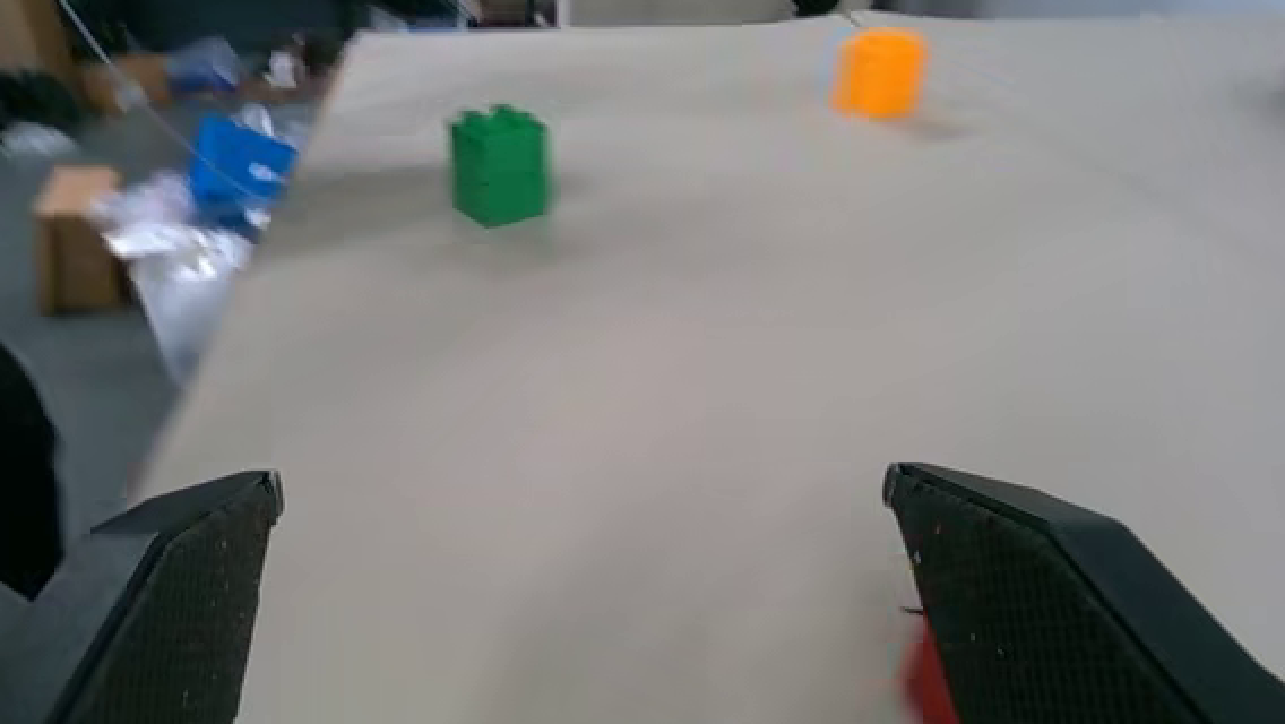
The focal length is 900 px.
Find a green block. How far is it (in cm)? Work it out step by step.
Pixel: (498, 148)
Edges: (498, 107), (502, 225)
Span in the image = √((502 - 498)² + (225 - 107)²) = 118 px
Actual span ≈ 4.8 cm
Depth = focal length × actual span / span in the image = 900 × 4.8 / 118 = 36.6 cm
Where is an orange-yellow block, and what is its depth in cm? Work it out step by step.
Pixel: (881, 69)
Edges: (874, 115), (888, 30)
Span in the image = √((888 - 874)² + (115 - 30)²) = 86 px
Actual span ≈ 4.7 cm
Depth = focal length × actual span / span in the image = 900 × 4.7 / 86 = 49.2 cm
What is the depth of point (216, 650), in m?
0.08
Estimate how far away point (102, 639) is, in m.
0.06
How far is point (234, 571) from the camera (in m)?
0.09
